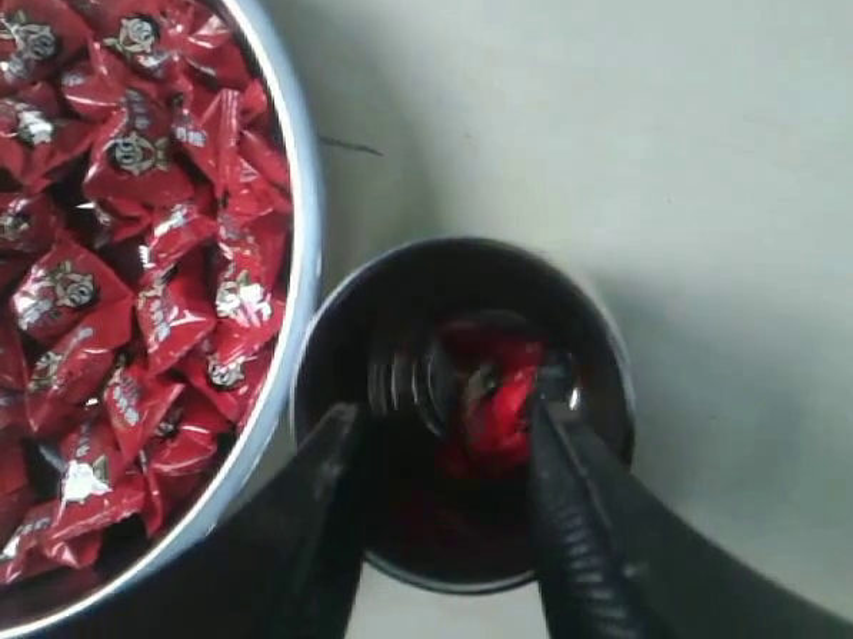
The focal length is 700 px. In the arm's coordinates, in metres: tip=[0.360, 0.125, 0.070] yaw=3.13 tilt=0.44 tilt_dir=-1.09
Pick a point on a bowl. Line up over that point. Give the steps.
Bowl: at (39, 603)
Spot straight below the gripper: (495, 406)
Offset right in the picture: about -0.126 m
Offset up in the picture: about -0.060 m
Picture right, in the arm's axes = (cos(yaw), sin(yaw)) = (cos(3.13), sin(3.13)) = (-1.000, 0.012)
Picture up, in the arm's axes = (-sin(yaw), cos(yaw)) = (-0.012, -1.000)
Move = offset right * picture right + offset up * picture up = -0.126 * (-1.000, 0.012) + (-0.060) * (-0.012, -1.000) = (0.127, 0.058) m
New position = tip + move = (0.360, 0.125) + (0.127, 0.058) = (0.487, 0.183) m
Length of the move = sqrt(0.127^2 + 0.058^2) = 0.140 m
Lined up before the move (within 0.02 m)? 0.140 >= 0.02, so no
